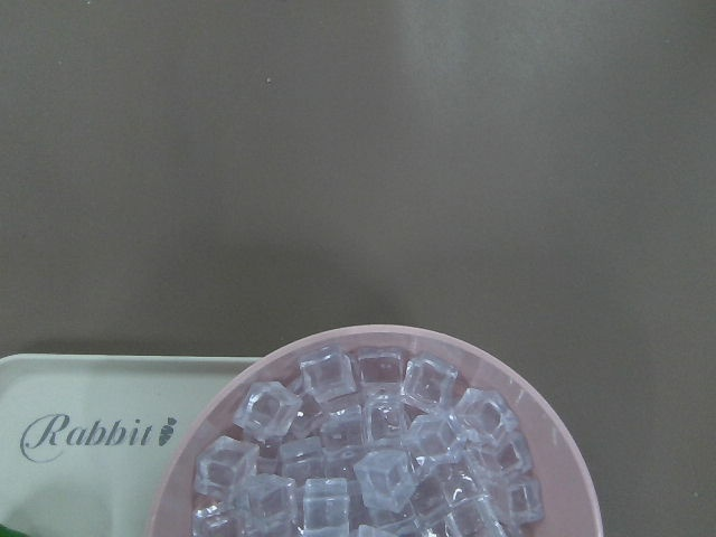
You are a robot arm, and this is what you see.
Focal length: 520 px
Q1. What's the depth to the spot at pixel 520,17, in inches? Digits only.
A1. 14.2

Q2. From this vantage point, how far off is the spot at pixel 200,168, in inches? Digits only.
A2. 13.0

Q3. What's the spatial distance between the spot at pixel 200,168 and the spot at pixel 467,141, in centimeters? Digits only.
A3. 17.5

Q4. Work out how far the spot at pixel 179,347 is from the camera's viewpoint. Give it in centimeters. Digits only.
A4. 31.8

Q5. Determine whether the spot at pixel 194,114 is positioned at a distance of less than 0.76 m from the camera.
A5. yes

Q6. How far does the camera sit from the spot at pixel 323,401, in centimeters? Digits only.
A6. 26.5

